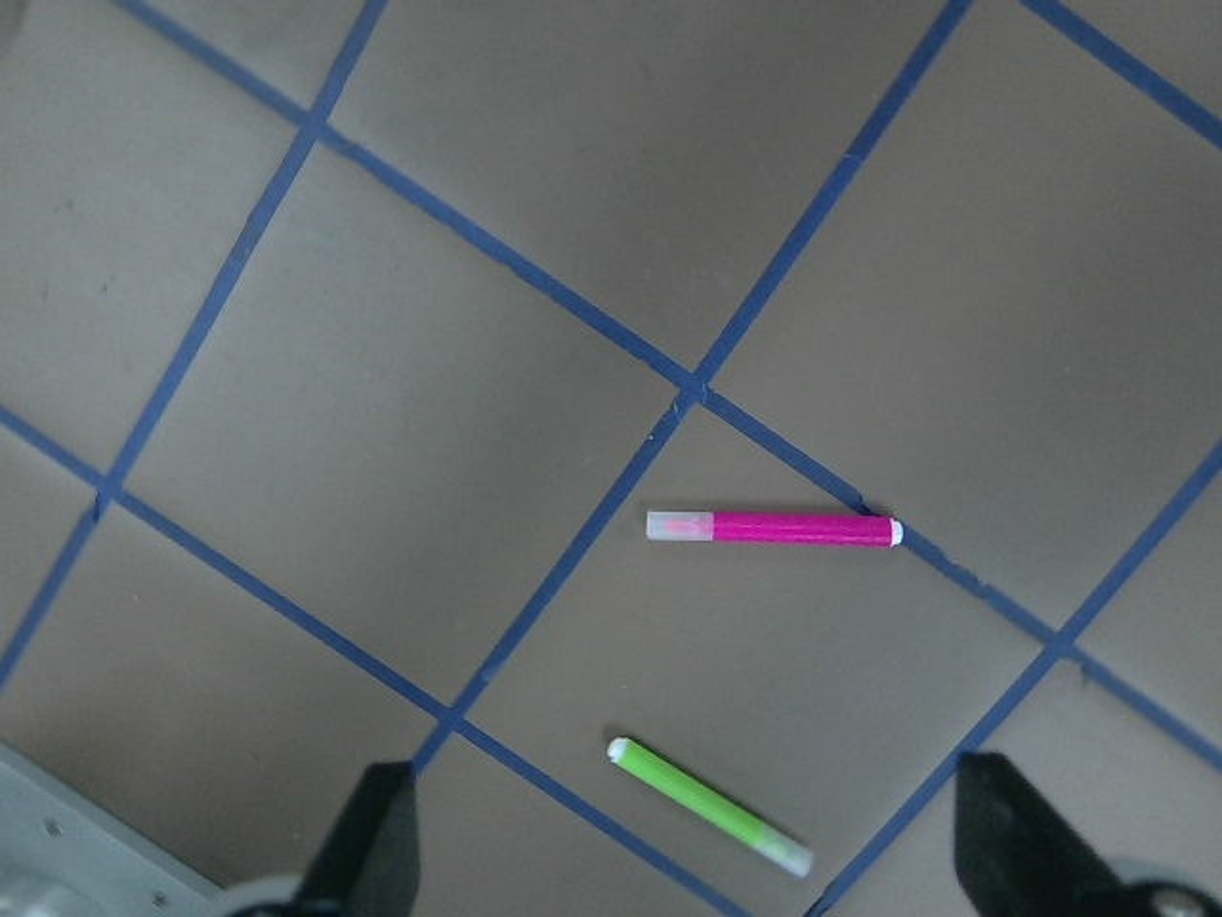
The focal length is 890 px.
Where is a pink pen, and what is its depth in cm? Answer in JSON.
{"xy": [774, 530], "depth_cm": 46.4}
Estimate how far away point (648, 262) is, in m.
0.454
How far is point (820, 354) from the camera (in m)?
0.455
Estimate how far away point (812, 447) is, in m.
0.465
